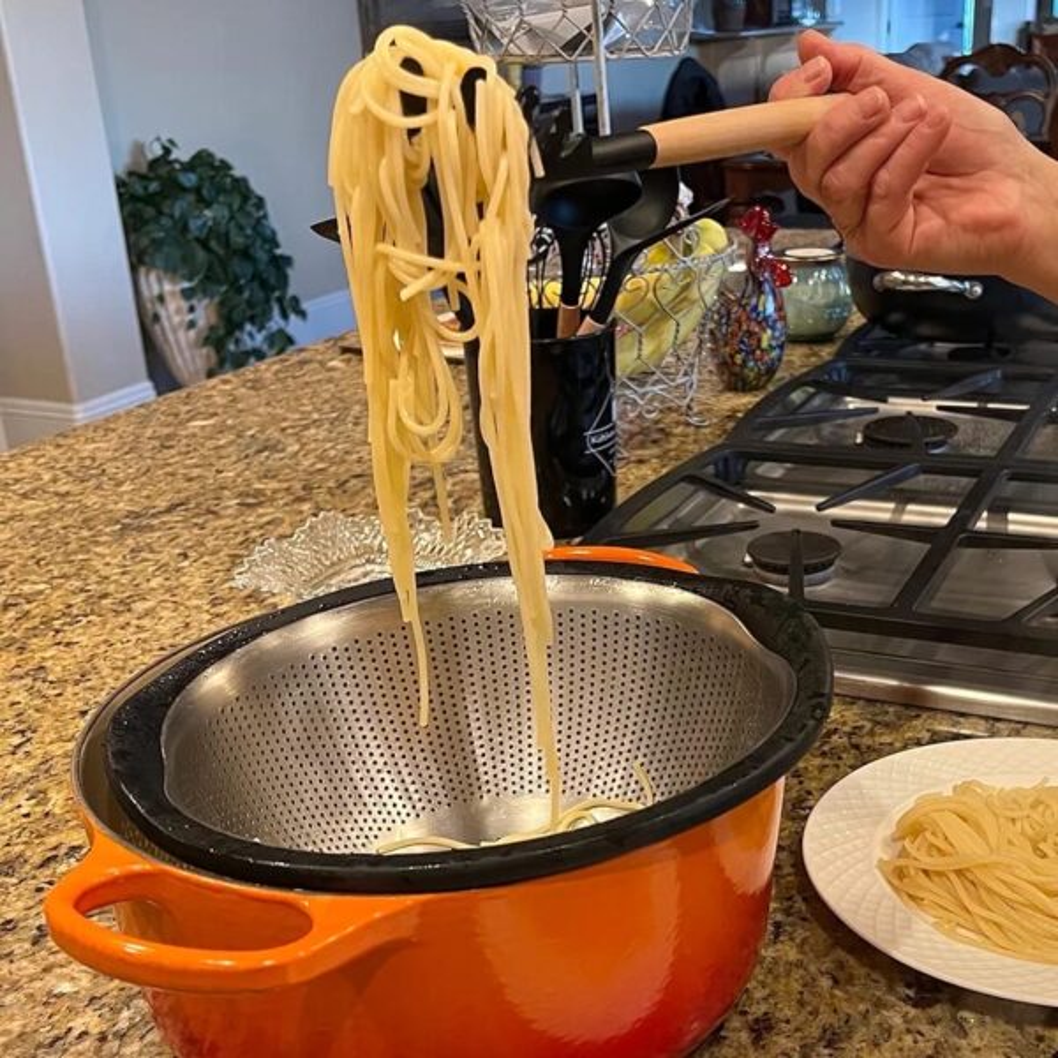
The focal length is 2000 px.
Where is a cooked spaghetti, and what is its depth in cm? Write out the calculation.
Pixel: (406, 323)
Endpoints: (406, 27), (554, 824)
Size in pixels = √((554 - 406)² + (824 - 27)²) = 811 px
True size ≈ 34.0 cm
Depth = focal length × true size / size in pixels = 2000 × 34.0 / 811 = 83.8 cm
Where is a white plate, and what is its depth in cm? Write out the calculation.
Pixel: (866, 841)
Endpoints: (898, 753), (951, 983)
Size in pixels = √((951 - 898)² + (983 - 753)²) = 236 px
True size ≈ 9.9 cm
Depth = focal length × true size / size in pixels = 2000 × 9.9 / 236 = 83.9 cm
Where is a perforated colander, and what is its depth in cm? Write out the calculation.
Pixel: (473, 774)
Endpoints: (113, 774), (827, 674)
Size in pixels = √((827 - 113)² + (774 - 674)²) = 721 px
True size ≈ 32.1 cm
Depth = focal length × true size / size in pixels = 2000 × 32.1 / 721 = 89.0 cm
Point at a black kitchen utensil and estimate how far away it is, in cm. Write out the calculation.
Pixel: (686, 140)
Endpoints: (545, 168), (838, 101)
Size in pixels = √((838 - 545)² + (168 - 101)²) = 301 px
True size ≈ 13.8 cm
Depth = focal length × true size / size in pixels = 2000 × 13.8 / 301 = 91.7 cm
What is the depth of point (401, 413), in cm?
87.3
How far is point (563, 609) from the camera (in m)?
0.909
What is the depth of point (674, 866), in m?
0.718
